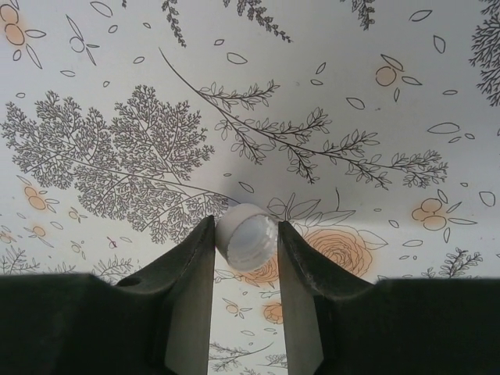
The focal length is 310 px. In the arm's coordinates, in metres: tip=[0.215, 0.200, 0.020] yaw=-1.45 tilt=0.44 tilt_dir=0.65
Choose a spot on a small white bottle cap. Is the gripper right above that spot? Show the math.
Small white bottle cap: pixel (246, 234)
Going straight down, the gripper lands at: (247, 225)
Offset right in the image ≈ 0.001 m
Offset up in the image ≈ 0.001 m
Image right, in the arm's axes = (cos(yaw), sin(yaw)) = (cos(-1.45), sin(-1.45)) = (0.121, -0.993)
Image up, in the arm's axes = (-sin(yaw), cos(yaw)) = (0.993, 0.121)
Move = offset right · image right + offset up · image up = 0.001 · (0.121, -0.993) + 0.001 · (0.993, 0.121) = (0.001, -0.001) m
Goal = tip + move = (0.215, 0.200) + (0.001, -0.001) = (0.216, 0.199) m
Distance to move = √(0.001² + (-0.001)²) = 0.001 m
Lined up (within 0.02 m)? 0.001 < 0.02, so yes
